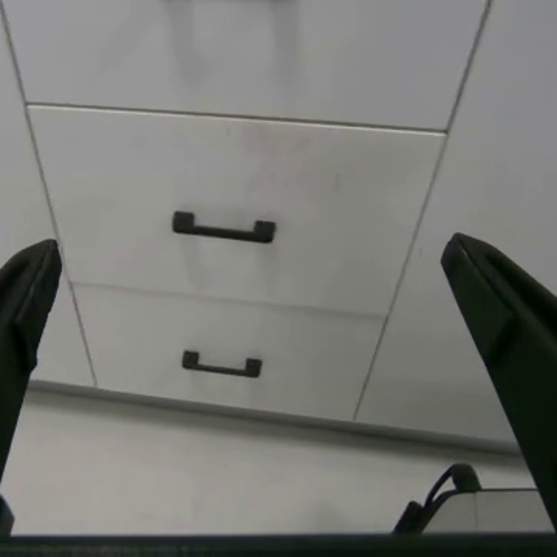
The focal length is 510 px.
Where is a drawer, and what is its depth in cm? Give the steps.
Location: (342, 61)
Edges: (19, 64), (464, 64)
Size in pixels = 464 - 19 = 445 px
Actual size ≈ 35.7 cm
Distance = focal length · actual size / size in pixels = 510 · 35.7 / 445 = 40.9 cm
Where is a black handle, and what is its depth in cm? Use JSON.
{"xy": [260, 234], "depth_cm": 47.8}
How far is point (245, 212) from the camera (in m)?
0.486
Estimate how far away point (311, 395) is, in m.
0.654
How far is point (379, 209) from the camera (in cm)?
46.2
